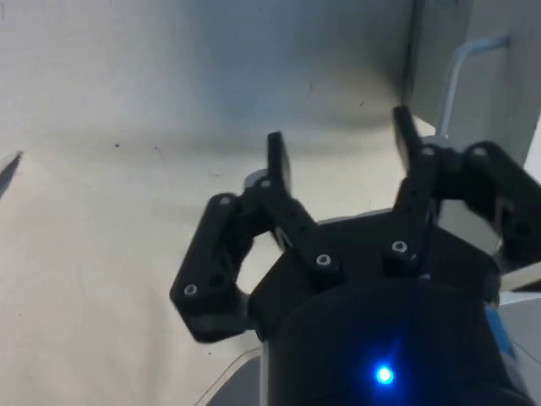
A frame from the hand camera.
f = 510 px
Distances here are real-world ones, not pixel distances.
The point at column 150, row 214 lies at a distance from the point at column 368, row 195 of about 287 mm.
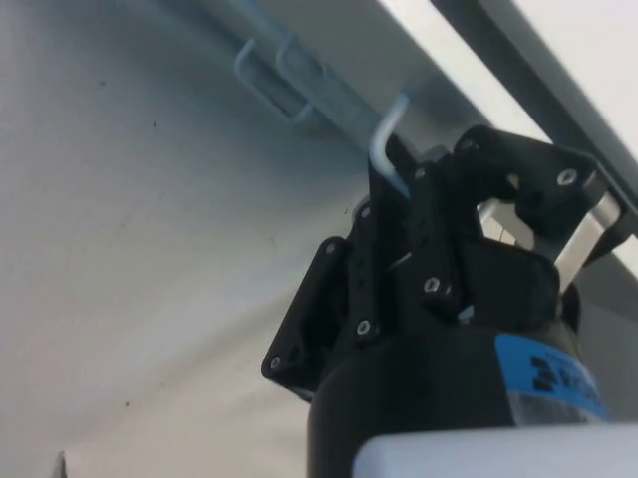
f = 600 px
The point at column 190, row 295 lies at a distance from the point at column 253, row 217 of about 89 mm.
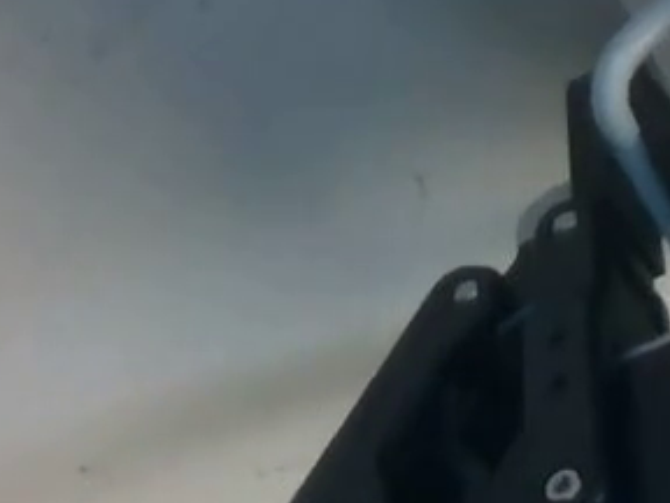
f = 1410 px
The point at column 380, row 108 lies at a distance from the point at column 15, row 448 of about 179 mm.
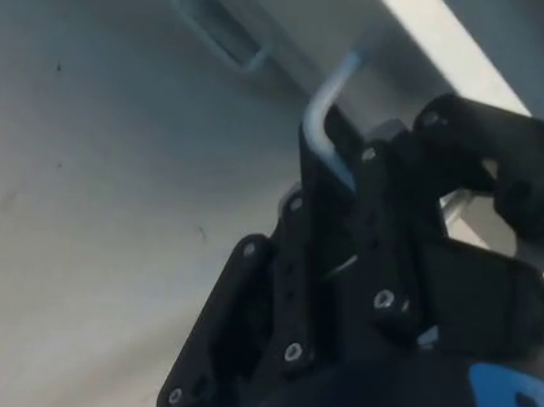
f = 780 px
The point at column 237, row 207 lies at a distance from the point at column 268, row 135 of about 54 mm.
